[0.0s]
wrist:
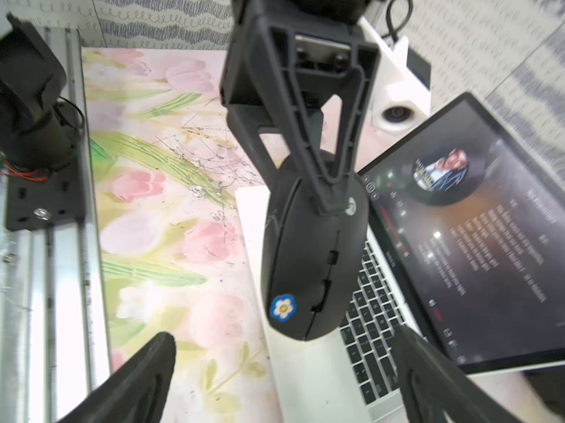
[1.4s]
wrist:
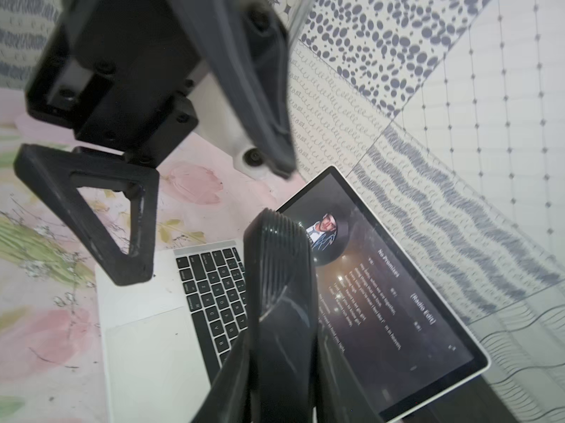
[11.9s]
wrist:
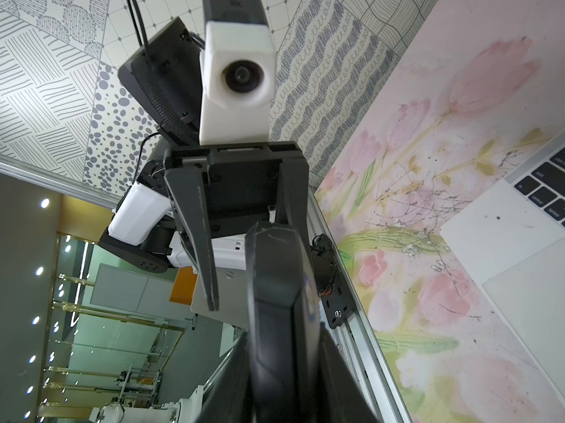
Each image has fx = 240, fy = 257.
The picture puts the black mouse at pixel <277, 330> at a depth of 61 millimeters.
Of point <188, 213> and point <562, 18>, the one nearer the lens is point <188, 213>.
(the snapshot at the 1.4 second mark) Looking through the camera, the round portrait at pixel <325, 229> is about 374 millimeters away.
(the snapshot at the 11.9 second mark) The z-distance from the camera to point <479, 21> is 389 millimeters.
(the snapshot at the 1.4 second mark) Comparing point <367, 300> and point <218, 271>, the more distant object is point <218, 271>.
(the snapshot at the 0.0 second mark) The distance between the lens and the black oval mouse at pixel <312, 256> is 115 millimeters.
